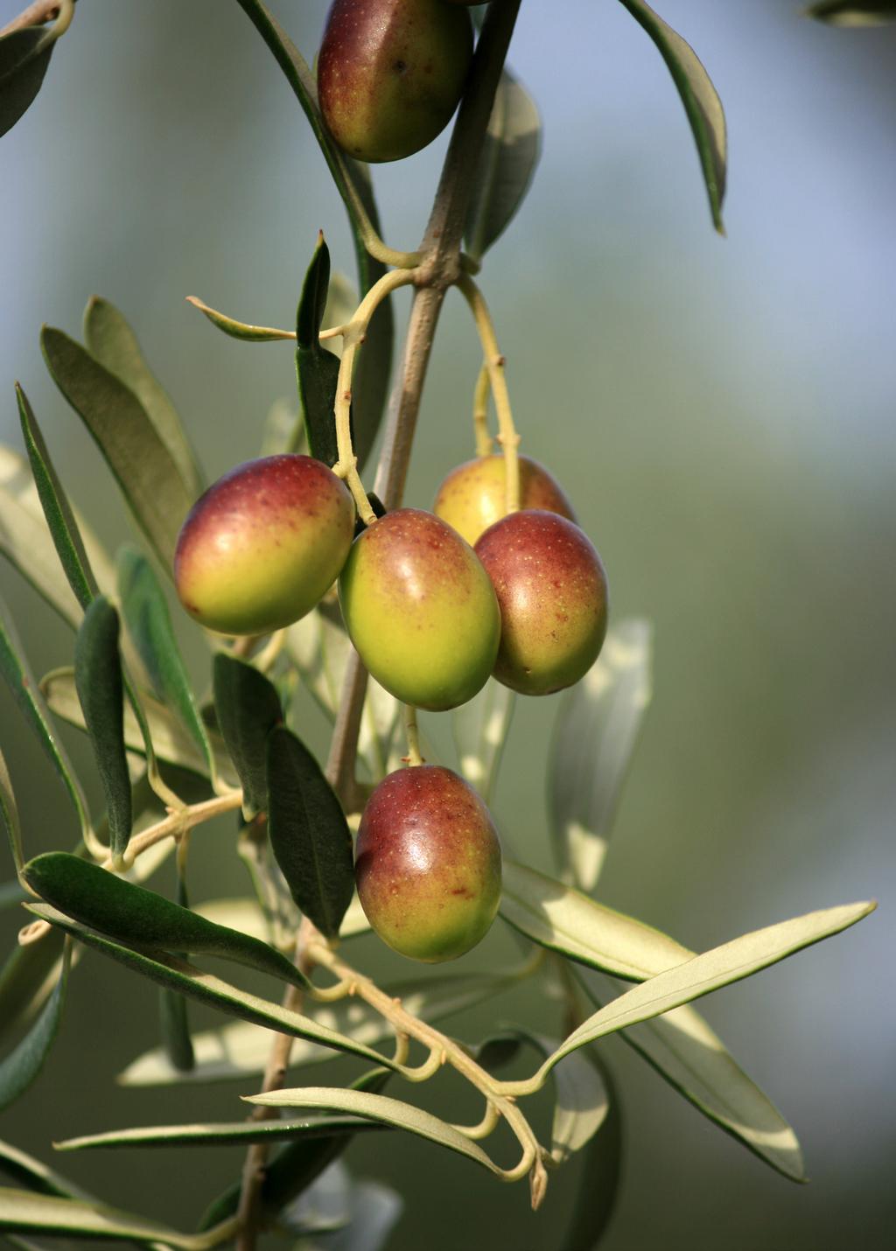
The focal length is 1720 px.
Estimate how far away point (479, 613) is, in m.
0.17
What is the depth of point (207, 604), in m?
0.16
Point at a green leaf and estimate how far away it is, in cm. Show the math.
Location: (339, 1018)
Edge pixels: (122, 1082), (512, 977)
Apparent size = sqrt((512 - 122)^2 + (1082 - 977)^2) = 404 px
Real size ≈ 5.4 cm
Distance = focal length * real size / apparent size = 1720 * 5.4 / 404 = 23.0 cm
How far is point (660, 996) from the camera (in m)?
0.16
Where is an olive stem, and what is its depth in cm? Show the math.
Location: (497, 387)
Edge pixels: (467, 274), (517, 509)
Apparent size = sqrt((517 - 467)^2 + (509 - 274)^2) = 240 px
Real size ≈ 2.6 cm
Distance = focal length * real size / apparent size = 1720 * 2.6 / 240 = 18.6 cm
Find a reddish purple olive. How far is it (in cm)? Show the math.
Location: (419, 611)
Edge pixels: (387, 513), (454, 706)
Apparent size = sqrt((454 - 387)^2 + (706 - 513)^2) = 204 px
Real size ≈ 2.0 cm
Distance = focal length * real size / apparent size = 1720 * 2.0 / 204 = 16.9 cm
